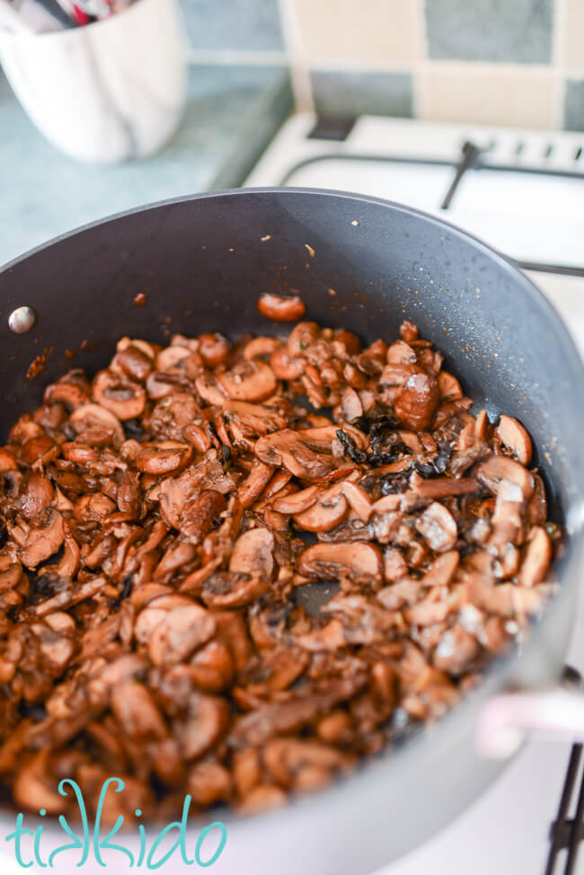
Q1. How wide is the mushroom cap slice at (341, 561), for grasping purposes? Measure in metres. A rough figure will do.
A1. 0.02 metres

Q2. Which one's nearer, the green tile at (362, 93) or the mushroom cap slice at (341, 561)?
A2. The mushroom cap slice

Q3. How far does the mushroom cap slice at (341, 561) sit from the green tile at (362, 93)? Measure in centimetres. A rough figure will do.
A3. 34 centimetres

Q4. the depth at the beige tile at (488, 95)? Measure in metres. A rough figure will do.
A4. 0.67 metres

